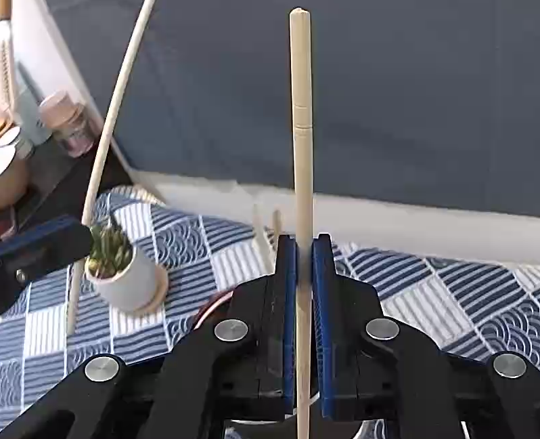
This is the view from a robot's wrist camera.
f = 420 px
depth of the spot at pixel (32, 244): 17 centimeters
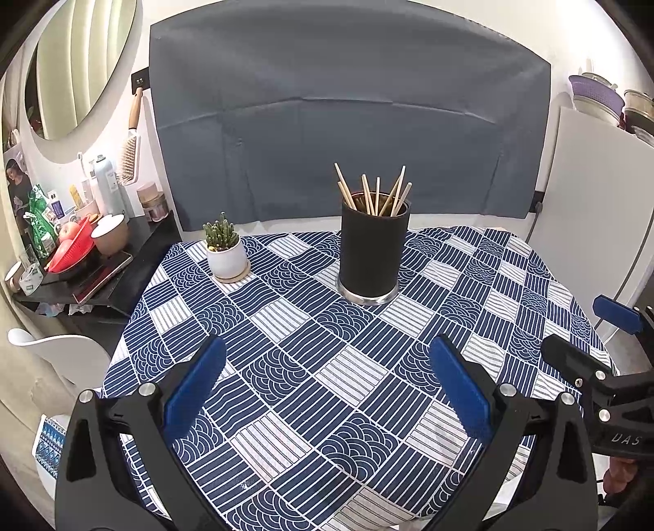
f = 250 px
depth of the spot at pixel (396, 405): 28 centimeters
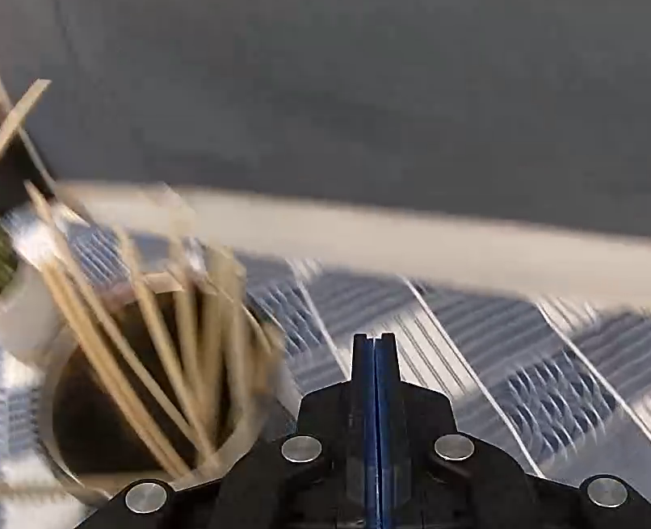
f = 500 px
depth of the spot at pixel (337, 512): 7 centimeters
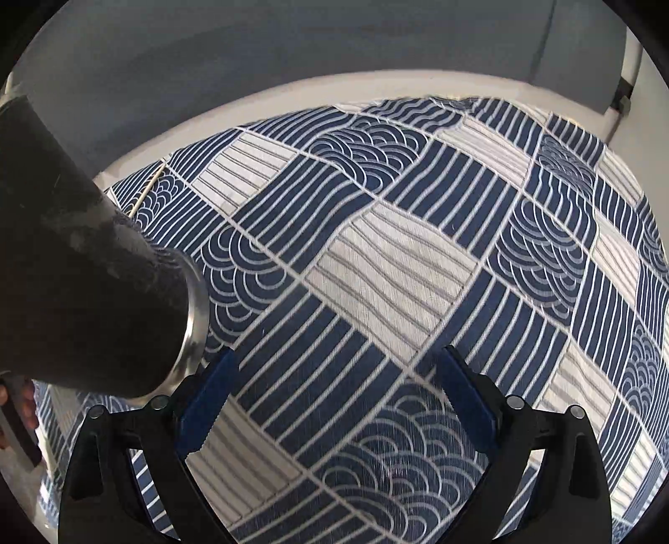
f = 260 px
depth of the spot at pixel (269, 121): 21 centimeters
